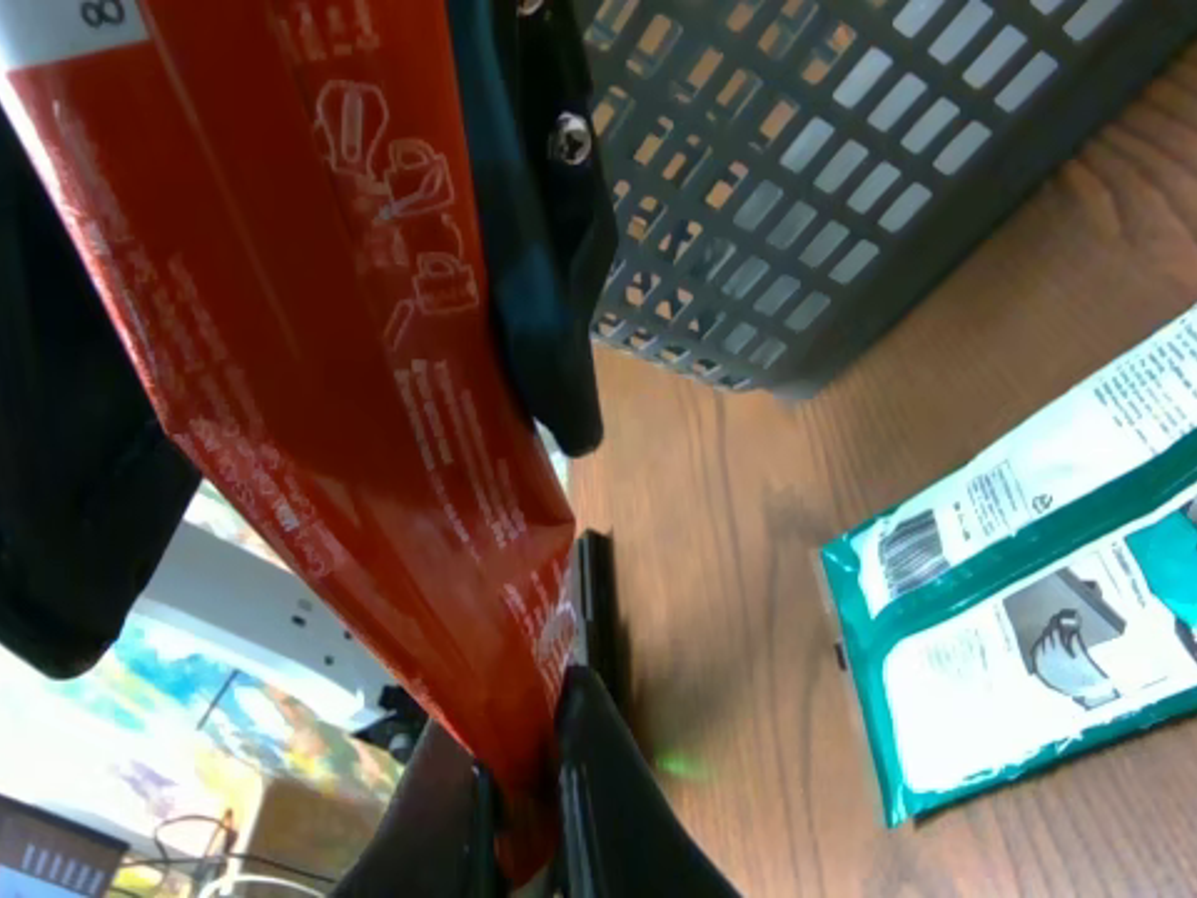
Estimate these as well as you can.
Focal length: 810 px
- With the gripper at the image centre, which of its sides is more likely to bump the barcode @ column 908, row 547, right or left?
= right
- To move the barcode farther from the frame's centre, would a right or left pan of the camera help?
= left
